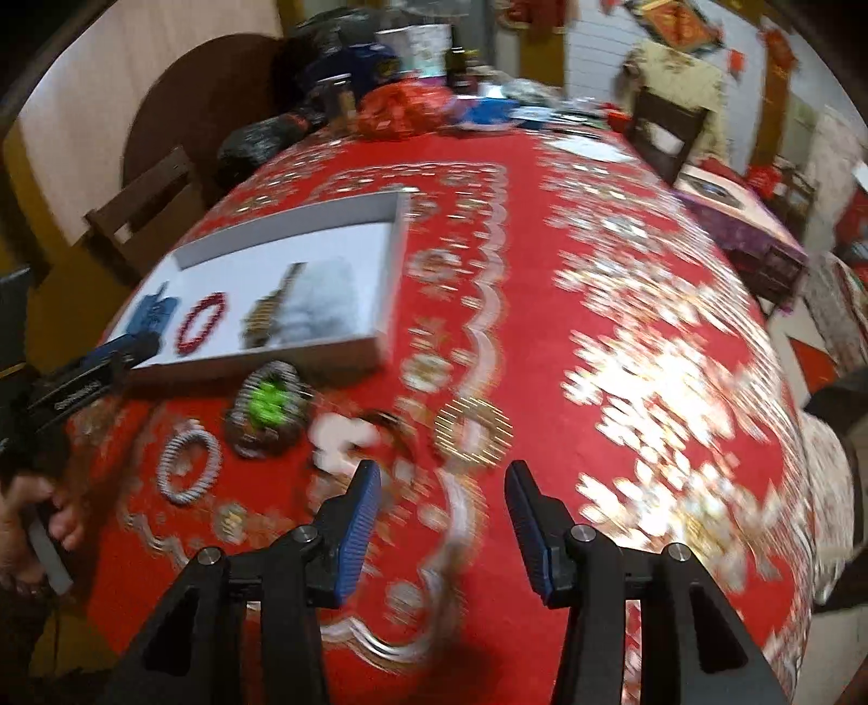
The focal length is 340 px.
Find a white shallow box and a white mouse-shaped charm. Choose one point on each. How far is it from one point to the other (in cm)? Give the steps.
White shallow box: pixel (242, 260), depth ≈ 32.6 cm
White mouse-shaped charm: pixel (332, 434), depth ≈ 18.6 cm
Offset in the image plane ≈ 24.2 cm
Depth offset = 32.6 - 18.6 = 14.0 cm
Total distance = sqrt(offset in the image plane^2 + depth offset^2) = sqrt(24.2^2 + 14.0^2) = 28.0 cm
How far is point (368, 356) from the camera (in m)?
0.205
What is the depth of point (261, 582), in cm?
6.1
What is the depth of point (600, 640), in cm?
4.3
